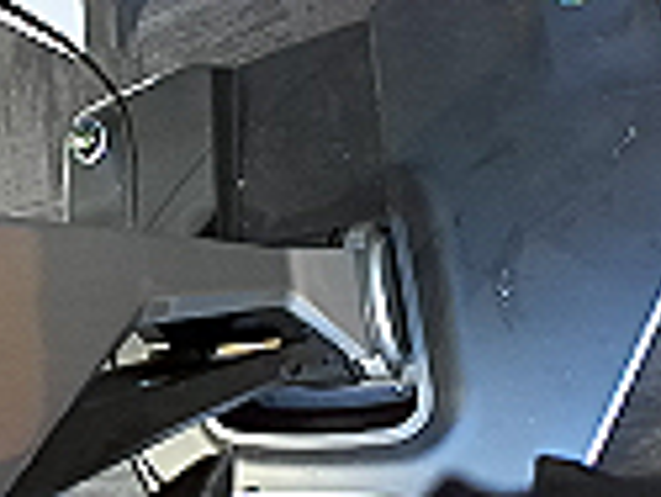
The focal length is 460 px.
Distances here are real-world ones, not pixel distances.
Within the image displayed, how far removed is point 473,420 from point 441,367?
0.05m

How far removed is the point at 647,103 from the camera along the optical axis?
0.36 meters

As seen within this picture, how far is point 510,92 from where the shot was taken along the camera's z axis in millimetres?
401

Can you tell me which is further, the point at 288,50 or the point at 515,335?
the point at 288,50

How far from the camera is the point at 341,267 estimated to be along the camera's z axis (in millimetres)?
300

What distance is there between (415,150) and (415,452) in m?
0.26

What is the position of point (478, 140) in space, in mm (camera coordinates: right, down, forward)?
(127, -93, 404)

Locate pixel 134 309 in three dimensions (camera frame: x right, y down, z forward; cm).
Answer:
(-6.2, 1.9, 14.2)

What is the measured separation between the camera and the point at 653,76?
36.6 cm

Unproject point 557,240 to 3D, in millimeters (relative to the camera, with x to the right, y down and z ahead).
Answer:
(177, -6, 369)

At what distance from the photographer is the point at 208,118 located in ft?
1.69

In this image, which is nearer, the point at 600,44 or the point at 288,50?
the point at 600,44

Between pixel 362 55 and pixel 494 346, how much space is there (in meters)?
0.33

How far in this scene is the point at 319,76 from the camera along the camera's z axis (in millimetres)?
517

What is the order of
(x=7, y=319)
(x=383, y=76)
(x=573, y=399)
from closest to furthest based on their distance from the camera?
1. (x=7, y=319)
2. (x=573, y=399)
3. (x=383, y=76)

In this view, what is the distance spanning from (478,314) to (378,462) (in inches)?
5.84

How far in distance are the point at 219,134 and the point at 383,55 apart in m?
0.20

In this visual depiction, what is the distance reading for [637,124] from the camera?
1.195ft

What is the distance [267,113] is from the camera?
53.2 centimetres

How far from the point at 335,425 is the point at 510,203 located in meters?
0.24

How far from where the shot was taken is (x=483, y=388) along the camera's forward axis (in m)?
0.37

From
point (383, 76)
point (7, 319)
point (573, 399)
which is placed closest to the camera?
point (7, 319)

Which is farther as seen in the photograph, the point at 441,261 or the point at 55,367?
the point at 441,261
